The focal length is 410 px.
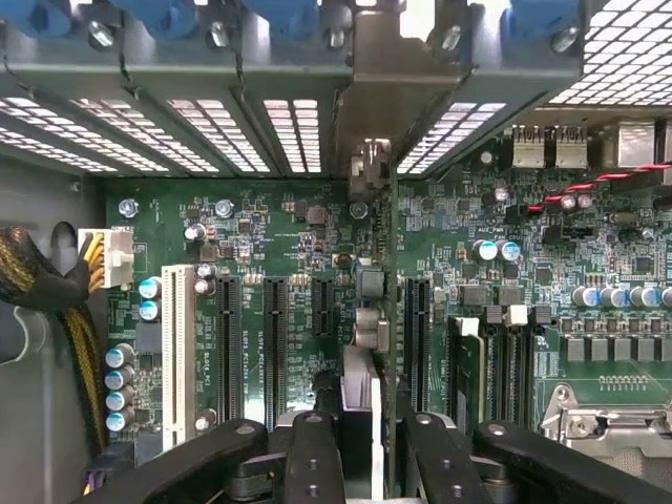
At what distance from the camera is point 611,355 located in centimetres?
18.2

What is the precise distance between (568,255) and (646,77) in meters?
0.08

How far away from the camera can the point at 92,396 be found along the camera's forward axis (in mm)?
170

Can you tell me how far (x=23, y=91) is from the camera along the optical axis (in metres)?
0.08

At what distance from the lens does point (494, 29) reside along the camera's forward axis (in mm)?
72

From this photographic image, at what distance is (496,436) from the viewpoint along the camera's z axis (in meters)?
0.10

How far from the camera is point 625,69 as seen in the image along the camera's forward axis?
11.7 centimetres

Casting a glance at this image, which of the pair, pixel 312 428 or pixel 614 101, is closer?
pixel 312 428

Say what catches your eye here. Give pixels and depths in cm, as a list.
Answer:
- motherboard [261,240]: 18.1 cm
- gpu [391,314]: 11.9 cm

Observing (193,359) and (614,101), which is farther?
(193,359)

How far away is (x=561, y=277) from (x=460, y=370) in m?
0.06

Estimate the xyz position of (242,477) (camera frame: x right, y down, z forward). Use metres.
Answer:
(-0.021, 0.050, 0.094)

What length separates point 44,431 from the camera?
0.498 ft

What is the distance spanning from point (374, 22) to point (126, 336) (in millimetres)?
163

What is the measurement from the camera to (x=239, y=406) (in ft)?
0.59

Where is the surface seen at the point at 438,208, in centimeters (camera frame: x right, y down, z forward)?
(4.6, -2.2, 18.2)

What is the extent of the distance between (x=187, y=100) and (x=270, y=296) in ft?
0.34

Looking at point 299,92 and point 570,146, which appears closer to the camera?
point 299,92
